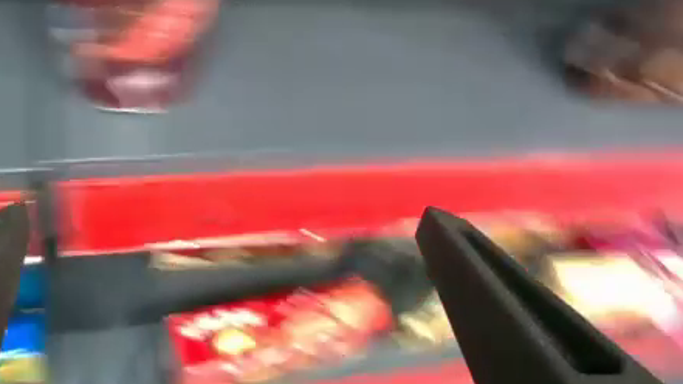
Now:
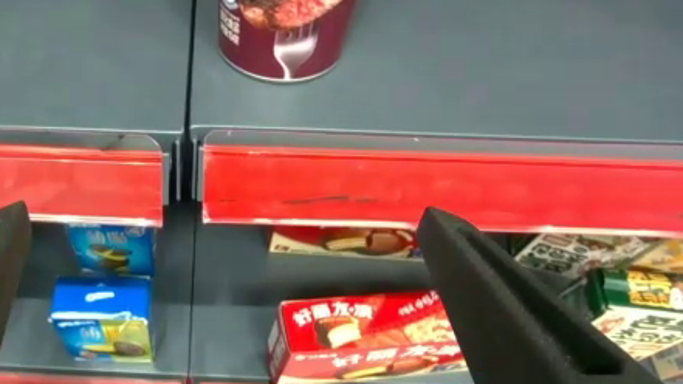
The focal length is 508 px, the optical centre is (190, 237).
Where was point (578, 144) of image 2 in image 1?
[398, 155]
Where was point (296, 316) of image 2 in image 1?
[182, 330]
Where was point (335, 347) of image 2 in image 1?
[224, 354]
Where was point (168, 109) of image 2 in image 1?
[34, 145]
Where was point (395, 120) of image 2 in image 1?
[248, 143]
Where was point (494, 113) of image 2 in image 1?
[331, 132]
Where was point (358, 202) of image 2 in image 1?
[224, 220]
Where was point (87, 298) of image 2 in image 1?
out of view
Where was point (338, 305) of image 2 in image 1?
[220, 314]
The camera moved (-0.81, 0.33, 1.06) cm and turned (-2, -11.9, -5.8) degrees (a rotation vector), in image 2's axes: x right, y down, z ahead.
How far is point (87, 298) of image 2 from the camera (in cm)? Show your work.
Match in image 1: out of view, so can't triangulate
Depth by eye ~ 44.7 cm
